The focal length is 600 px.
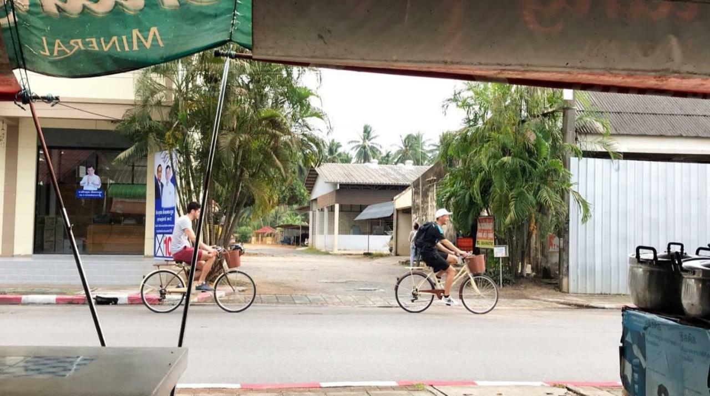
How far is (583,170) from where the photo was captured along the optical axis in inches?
590

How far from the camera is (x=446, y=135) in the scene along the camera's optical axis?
16438 mm

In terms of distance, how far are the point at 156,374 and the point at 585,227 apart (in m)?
14.0

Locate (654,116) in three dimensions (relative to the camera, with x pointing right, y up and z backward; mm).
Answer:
(8921, 2418, -17969)

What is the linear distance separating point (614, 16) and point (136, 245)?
16785 millimetres

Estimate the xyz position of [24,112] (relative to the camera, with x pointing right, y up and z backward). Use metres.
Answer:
(-8.63, 2.24, -15.78)

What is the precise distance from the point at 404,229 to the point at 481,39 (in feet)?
101

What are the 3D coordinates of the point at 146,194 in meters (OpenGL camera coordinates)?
(-6.01, 0.09, -17.42)

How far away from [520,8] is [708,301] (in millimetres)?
1908

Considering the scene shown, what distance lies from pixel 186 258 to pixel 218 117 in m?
6.45

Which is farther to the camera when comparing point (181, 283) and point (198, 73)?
point (198, 73)

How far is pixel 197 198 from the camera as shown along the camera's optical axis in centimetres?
1455

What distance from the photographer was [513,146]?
14.8 meters

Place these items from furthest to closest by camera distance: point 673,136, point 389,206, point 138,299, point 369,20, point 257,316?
point 389,206
point 673,136
point 138,299
point 257,316
point 369,20

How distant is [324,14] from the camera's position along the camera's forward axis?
11.2 ft

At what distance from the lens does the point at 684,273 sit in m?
3.35

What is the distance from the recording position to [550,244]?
17.2 metres

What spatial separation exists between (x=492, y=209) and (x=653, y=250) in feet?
37.7

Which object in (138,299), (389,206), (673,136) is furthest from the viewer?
(389,206)

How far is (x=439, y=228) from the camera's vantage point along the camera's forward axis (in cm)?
1053

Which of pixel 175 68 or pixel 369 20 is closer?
pixel 369 20

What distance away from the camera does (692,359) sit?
3143 mm

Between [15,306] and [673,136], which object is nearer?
[15,306]
